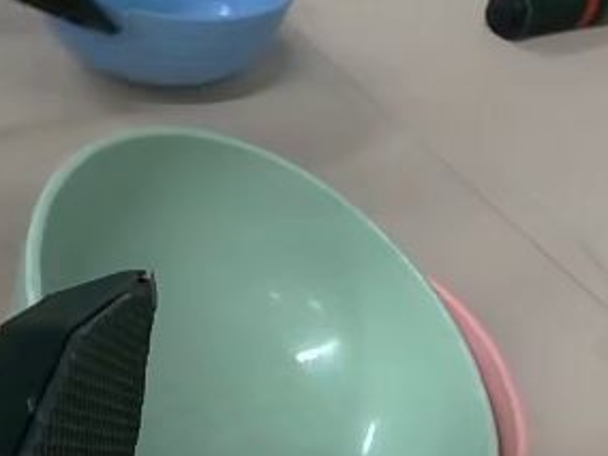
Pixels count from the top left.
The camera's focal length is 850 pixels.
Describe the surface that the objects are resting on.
They are on a flat, pale beige surface with a thin line running across it.
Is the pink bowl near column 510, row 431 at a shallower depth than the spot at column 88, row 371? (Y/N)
N
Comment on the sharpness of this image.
Rather soft and slightly blurry.
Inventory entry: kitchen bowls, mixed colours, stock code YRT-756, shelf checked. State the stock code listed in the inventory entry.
YRT-756
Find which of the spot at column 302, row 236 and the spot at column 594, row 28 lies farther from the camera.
the spot at column 594, row 28
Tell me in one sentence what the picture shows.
A close view from a gripper shows a tilted light green bowl with a pink one partly hidden behind it, a blue bowl farther back, and a dark object with a red band in the corner.
